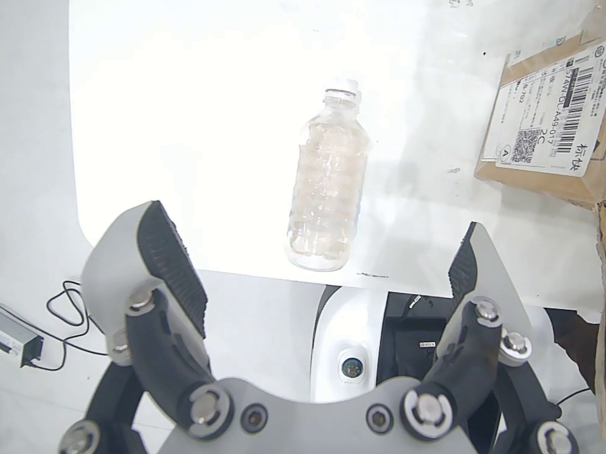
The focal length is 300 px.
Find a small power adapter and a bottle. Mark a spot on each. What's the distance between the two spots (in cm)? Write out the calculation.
Small power adapter: at (8, 335), depth ~ 105.1 cm
Bottle: at (335, 145), depth ~ 26.0 cm
Gap across the image ~ 134.5 cm
Depth gap = 105.1 - 26.0 = 79.1 cm
Distance = sqrt(gap across the image**2 + depth gap**2) = sqrt(134.5**2 + 79.1**2) = 156.0 cm
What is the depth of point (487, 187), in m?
0.316
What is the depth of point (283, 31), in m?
0.293
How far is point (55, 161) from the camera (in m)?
0.973
